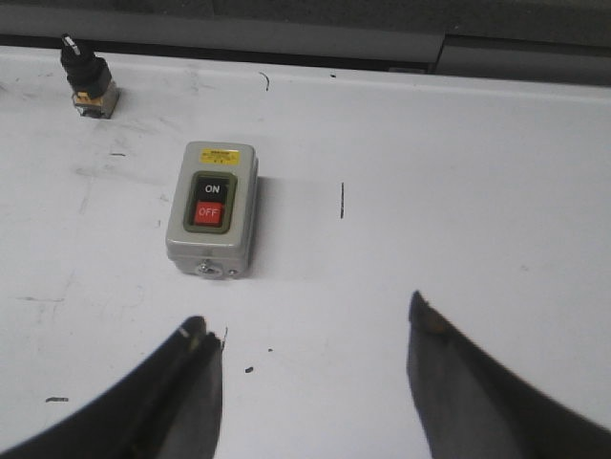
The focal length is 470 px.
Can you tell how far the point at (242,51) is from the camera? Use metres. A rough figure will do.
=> It's about 0.50 m away.
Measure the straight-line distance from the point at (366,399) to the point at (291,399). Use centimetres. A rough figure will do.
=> Roughly 5 cm in a straight line.
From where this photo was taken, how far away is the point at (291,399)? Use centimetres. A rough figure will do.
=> The depth is 33 cm.
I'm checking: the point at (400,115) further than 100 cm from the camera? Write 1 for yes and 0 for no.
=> 0
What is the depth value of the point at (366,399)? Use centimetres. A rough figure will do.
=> Its depth is about 33 cm.
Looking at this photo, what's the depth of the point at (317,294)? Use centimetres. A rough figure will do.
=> Maybe 37 cm.
